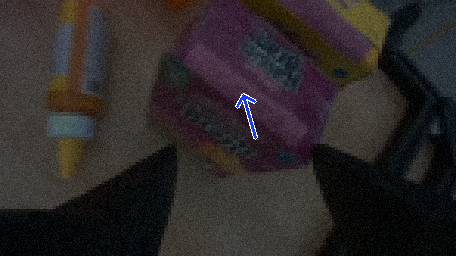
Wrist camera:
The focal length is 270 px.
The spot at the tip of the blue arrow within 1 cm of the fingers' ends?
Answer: no
